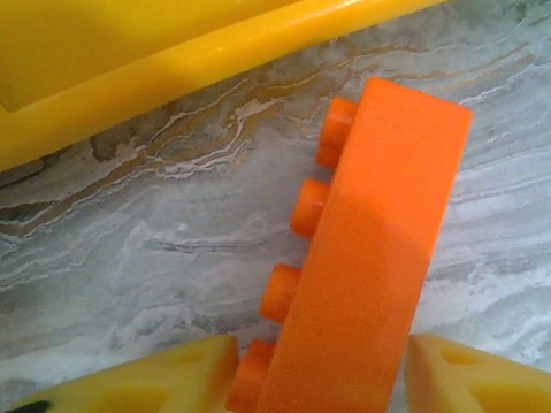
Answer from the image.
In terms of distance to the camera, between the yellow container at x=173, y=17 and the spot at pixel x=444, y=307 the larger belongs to the spot at pixel x=444, y=307.
